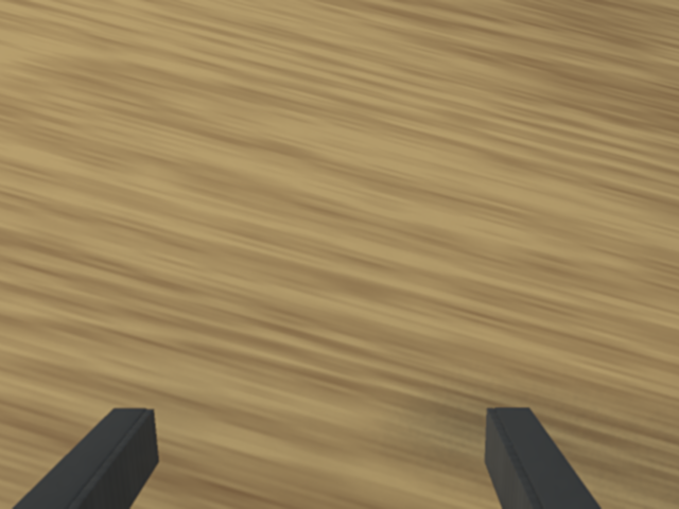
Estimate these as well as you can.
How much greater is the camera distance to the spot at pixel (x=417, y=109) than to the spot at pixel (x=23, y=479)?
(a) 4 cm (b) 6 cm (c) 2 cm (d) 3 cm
(b) 6 cm

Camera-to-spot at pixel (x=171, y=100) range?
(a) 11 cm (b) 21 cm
(b) 21 cm

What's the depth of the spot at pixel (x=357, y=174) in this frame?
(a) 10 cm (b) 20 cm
(b) 20 cm

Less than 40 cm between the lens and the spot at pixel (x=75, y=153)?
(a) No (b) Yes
(b) Yes

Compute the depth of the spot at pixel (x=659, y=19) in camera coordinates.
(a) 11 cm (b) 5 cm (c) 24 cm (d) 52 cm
(c) 24 cm

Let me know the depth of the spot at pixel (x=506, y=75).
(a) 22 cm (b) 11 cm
(a) 22 cm

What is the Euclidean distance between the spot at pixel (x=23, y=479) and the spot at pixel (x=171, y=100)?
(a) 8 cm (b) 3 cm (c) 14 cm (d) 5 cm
(c) 14 cm

